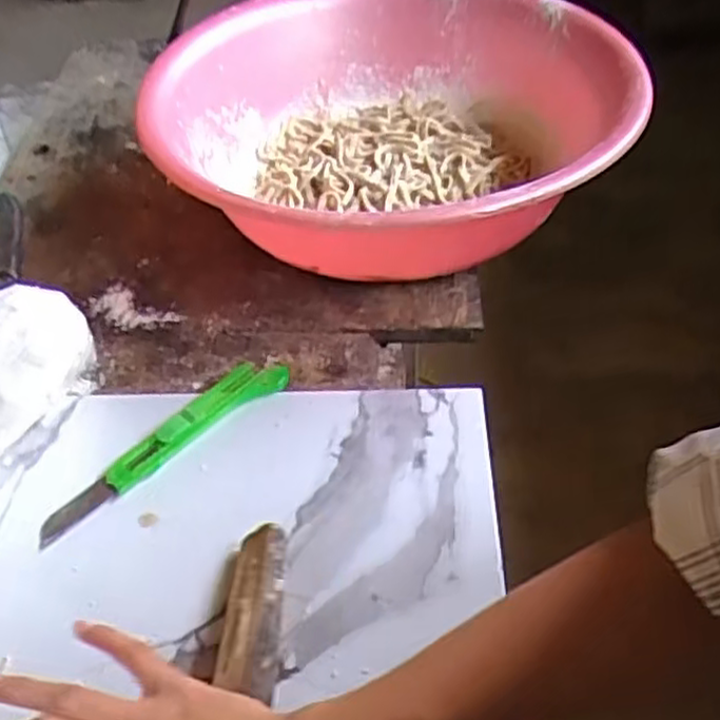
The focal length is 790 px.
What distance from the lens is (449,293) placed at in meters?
0.642

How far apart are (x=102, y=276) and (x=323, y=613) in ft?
1.213

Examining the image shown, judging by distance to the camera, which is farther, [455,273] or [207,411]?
[455,273]

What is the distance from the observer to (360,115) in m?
0.822

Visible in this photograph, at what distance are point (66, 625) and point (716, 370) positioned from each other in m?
1.650

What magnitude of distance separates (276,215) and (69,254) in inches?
10.52

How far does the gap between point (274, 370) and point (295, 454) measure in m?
0.076

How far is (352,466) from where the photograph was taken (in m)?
0.521

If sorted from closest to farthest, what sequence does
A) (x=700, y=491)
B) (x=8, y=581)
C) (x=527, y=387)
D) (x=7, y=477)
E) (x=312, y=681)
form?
(x=700, y=491), (x=312, y=681), (x=8, y=581), (x=7, y=477), (x=527, y=387)

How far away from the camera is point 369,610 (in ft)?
1.481

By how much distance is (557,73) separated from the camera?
78.0 cm

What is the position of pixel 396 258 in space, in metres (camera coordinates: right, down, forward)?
(0.027, -0.074, 0.575)

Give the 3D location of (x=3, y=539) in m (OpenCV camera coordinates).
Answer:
(-0.223, 0.112, 0.492)

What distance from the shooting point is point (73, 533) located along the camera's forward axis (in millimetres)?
492

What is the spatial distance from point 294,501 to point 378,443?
0.068 meters

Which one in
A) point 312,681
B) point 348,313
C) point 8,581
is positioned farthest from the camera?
point 348,313

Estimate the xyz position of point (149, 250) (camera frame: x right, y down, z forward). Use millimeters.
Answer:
(-187, -97, 697)

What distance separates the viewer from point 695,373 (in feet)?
5.804

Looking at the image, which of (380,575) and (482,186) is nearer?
(380,575)

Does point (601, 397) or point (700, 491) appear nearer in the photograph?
point (700, 491)

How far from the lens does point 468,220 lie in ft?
1.765

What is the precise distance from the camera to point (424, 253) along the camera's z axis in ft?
1.878

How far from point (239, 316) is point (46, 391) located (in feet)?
0.528
